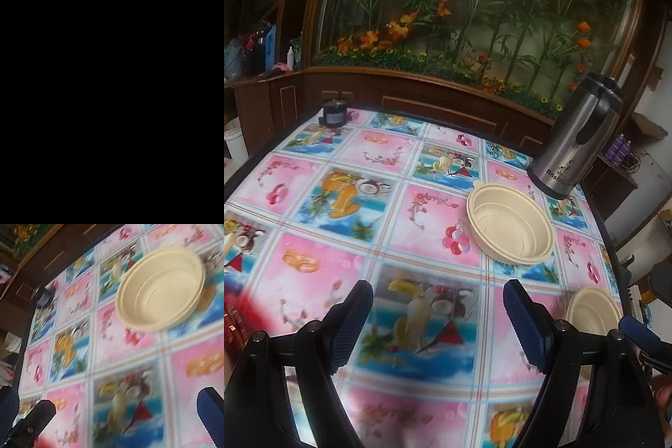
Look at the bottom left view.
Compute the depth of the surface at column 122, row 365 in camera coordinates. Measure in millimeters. 330 mm
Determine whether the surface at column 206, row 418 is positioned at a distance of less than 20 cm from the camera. Yes
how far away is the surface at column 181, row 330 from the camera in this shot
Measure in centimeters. 28.4 cm
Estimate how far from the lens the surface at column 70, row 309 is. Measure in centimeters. 52.4 cm
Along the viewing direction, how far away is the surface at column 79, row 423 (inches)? 13.4 in
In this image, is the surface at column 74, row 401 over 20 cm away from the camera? Yes
